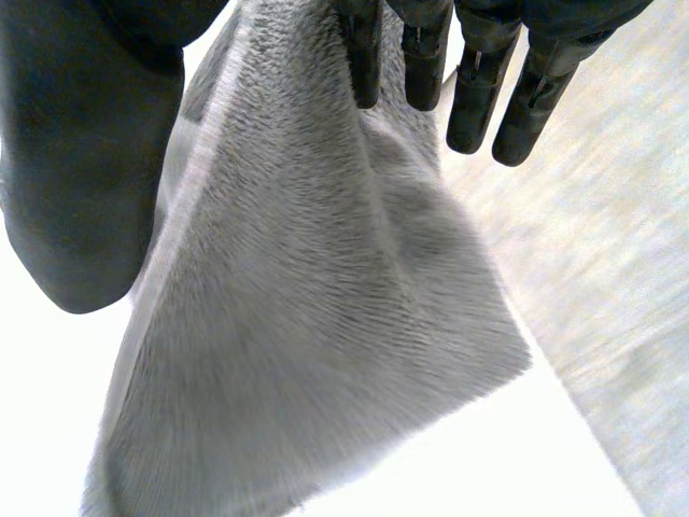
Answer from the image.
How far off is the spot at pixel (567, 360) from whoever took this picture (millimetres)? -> The camera is separated from the spot at pixel (567, 360) by 596 millimetres.
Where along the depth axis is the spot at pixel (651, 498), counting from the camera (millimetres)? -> The camera sees the spot at pixel (651, 498) at a depth of 500 millimetres.
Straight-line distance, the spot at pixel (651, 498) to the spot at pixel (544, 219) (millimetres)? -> A straight line from the spot at pixel (651, 498) to the spot at pixel (544, 219) would be 381 millimetres long.
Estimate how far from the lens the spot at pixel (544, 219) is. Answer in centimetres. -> The camera sees the spot at pixel (544, 219) at a depth of 65.5 centimetres.
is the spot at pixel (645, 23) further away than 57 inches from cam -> No.
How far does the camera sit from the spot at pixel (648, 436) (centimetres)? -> The spot at pixel (648, 436) is at a depth of 51.1 centimetres.
